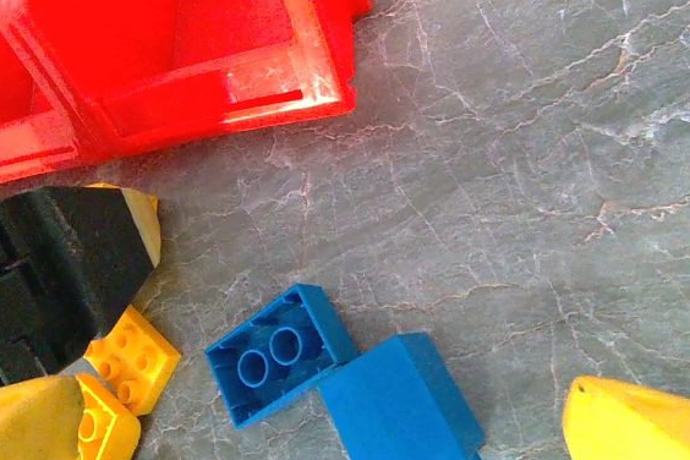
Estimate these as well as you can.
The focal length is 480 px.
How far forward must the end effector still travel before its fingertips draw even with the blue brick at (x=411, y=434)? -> 2.5 centimeters
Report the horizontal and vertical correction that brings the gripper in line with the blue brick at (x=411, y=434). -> 2.5 centimeters right and 4.0 centimeters down
